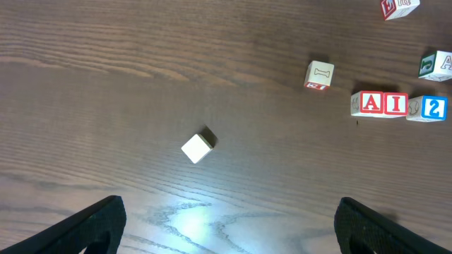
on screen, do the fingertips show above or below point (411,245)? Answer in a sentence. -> In the image, the fingertips are above point (411,245).
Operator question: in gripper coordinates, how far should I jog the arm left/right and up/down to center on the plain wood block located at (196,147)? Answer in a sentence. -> Move the gripper 43mm to the left and 94mm down.
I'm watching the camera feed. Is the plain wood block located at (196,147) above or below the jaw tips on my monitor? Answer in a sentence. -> In the image, the plain wood block located at (196,147) is above the jaw tips.
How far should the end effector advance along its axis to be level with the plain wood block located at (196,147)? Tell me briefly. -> Approx. 203mm.
